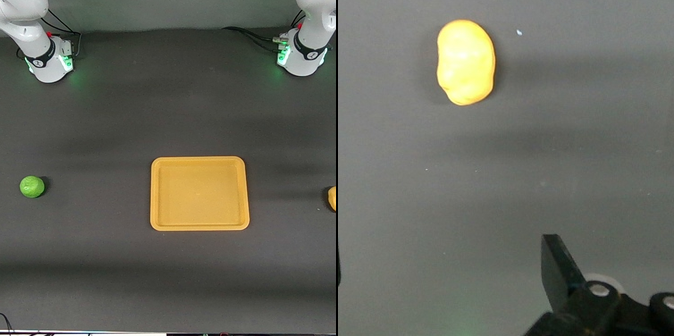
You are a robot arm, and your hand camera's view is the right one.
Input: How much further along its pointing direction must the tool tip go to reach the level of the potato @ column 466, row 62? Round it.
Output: 21 centimetres
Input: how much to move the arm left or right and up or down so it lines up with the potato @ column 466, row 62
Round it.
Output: 1 centimetre right, 11 centimetres up
